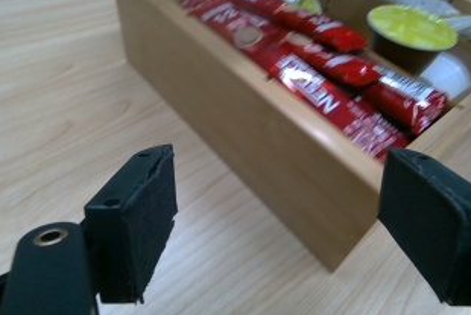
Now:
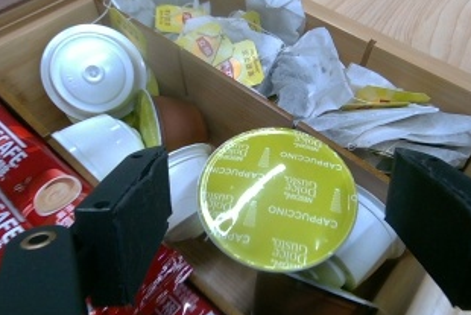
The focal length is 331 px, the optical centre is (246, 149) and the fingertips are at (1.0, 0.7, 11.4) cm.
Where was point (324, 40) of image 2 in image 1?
out of view
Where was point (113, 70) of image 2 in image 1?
out of view
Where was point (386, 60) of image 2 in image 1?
[463, 3]
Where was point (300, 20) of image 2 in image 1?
out of view
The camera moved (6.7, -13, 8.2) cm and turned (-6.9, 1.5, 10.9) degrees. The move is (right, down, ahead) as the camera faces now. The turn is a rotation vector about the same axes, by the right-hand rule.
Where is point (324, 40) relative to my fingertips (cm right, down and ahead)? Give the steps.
Same point in image 1: out of view, so can't triangulate
Depth ≈ 16.6 cm
Right of the camera = (x - centre x) · depth / focal length = (324 - 246) · 16.6 / 331 = 3.9 cm
Down from the camera = (y - centre y) · depth / focal length = (40 - 149) · 16.6 / 331 = -5.5 cm
Offset = (right, down, depth) - fingertips = (3.9, -5.5, 16.6) - (1.0, 0.7, 11.4) = (2.9, -6.2, 5.2) cm
Would the fingertips close on that exact spot? no
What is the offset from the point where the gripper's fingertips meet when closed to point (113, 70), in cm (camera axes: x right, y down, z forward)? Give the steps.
Same point in image 1: out of view, so can't triangulate
Depth ≈ 15.8 cm
Right of the camera = (x - centre x) · depth / focal length = (113 - 246) · 15.8 / 331 = -6.3 cm
Down from the camera = (y - centre y) · depth / focal length = (70 - 149) · 15.8 / 331 = -3.8 cm
Offset = (right, down, depth) - fingertips = (-6.3, -3.8, 15.8) - (1.0, 0.7, 11.4) = (-7.3, -4.5, 4.4) cm
Would the fingertips close on that exact spot? no
